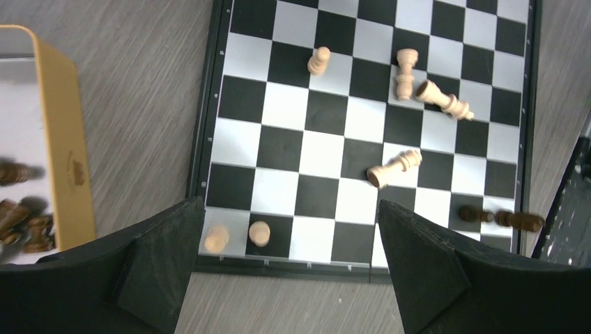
Q: remaining gripper advance to the dozen pale beige wooden chessmen located at (382, 174)? Tell me briefly.
A: The dozen pale beige wooden chessmen located at (382, 174): 7.6 centimeters.
Q: The board located at (296, 130) and the toppled pawn located at (318, 59), which one is more close to the robot fingers? Answer in a sentence.
A: The board is nearer.
Q: Right or left: which way to slide the gripper toward the dozen pale beige wooden chessmen located at (382, 174)? Answer in a sentence.
A: It's right for the dozen pale beige wooden chessmen located at (382, 174).
